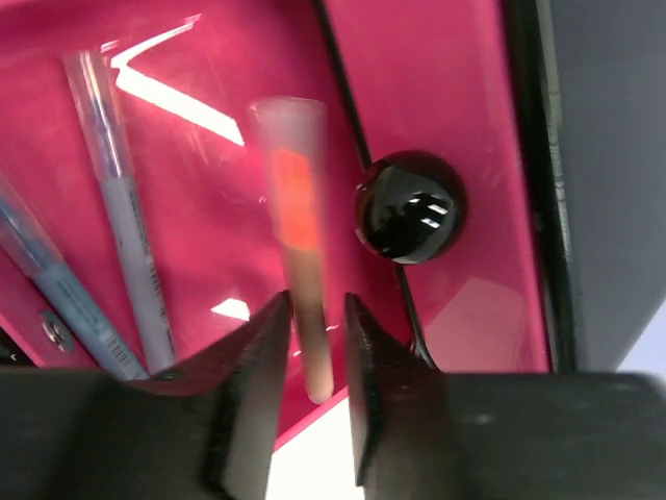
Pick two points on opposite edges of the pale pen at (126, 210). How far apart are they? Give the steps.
Real size ≈ 1.1 cm
Edges: (108, 215), (140, 207)
Size in the image = √((140 − 108)² + (215 − 207)²) = 33 px
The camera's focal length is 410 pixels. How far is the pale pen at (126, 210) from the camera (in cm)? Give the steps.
Distance = focal length × real size ÷ size in the image = 410 × 1.1 ÷ 33 = 13.7 cm
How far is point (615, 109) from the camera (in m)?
0.102
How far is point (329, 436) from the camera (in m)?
0.278
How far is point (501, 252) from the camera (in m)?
0.111
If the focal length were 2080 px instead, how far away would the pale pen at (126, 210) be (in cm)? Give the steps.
Distance = focal length × real size ÷ size in the image = 2080 × 1.1 ÷ 33 = 69.3 cm
